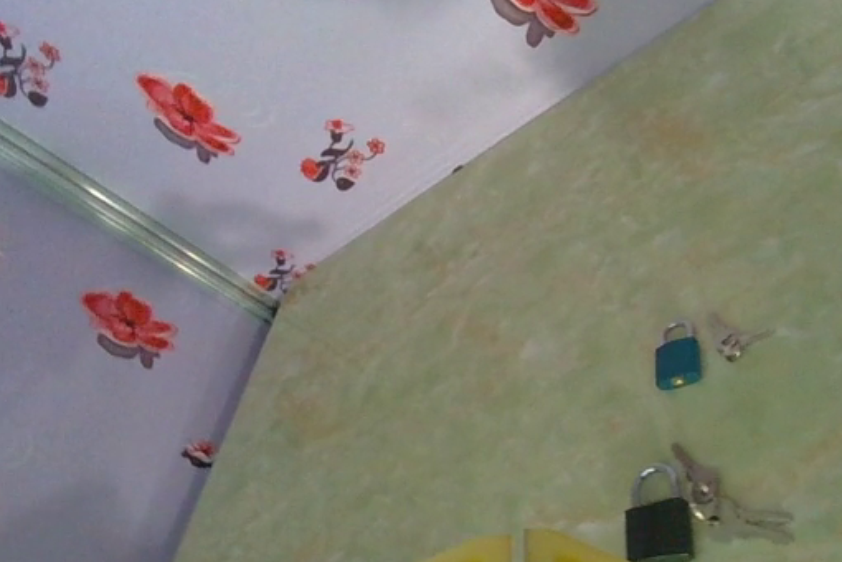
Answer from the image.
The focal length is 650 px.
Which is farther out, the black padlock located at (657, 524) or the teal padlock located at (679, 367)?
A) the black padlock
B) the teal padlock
B
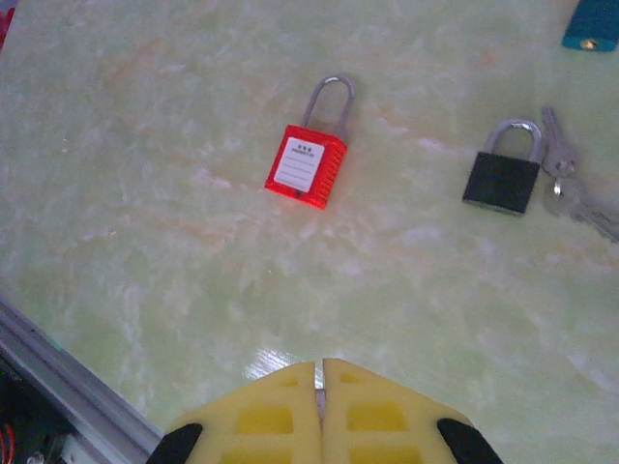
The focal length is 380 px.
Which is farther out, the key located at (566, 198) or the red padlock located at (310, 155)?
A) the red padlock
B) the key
A
